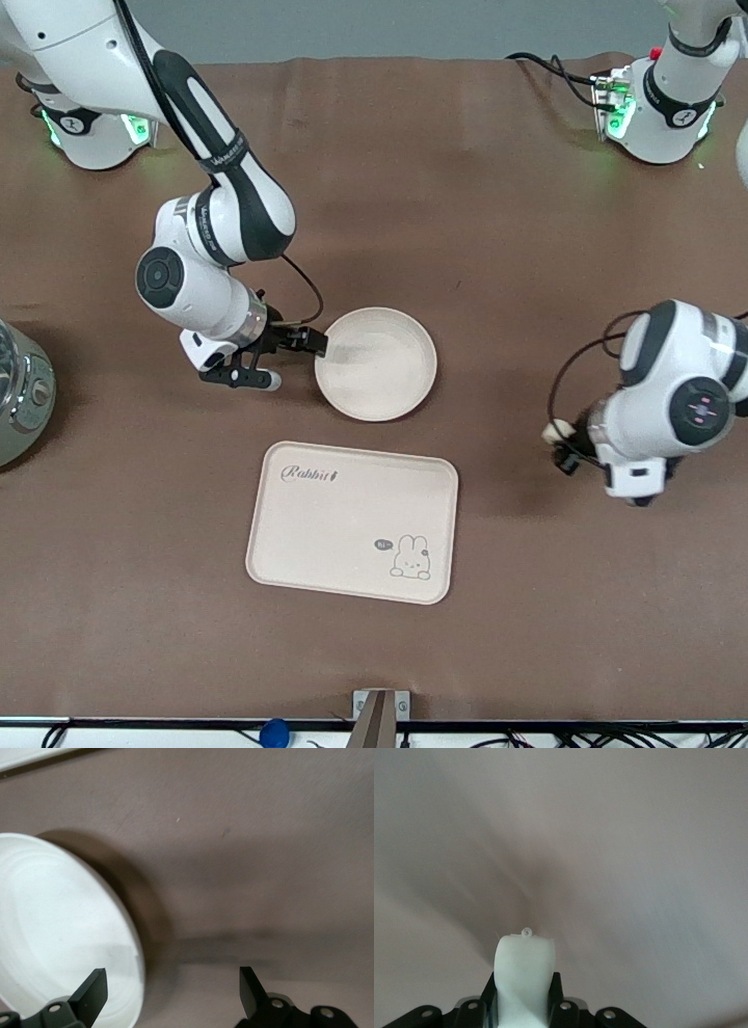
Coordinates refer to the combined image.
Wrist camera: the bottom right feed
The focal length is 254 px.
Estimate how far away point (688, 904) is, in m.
0.174
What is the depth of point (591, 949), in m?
0.191
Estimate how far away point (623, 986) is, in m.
0.203
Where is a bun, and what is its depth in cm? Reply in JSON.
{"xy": [523, 970], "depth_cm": 13.6}
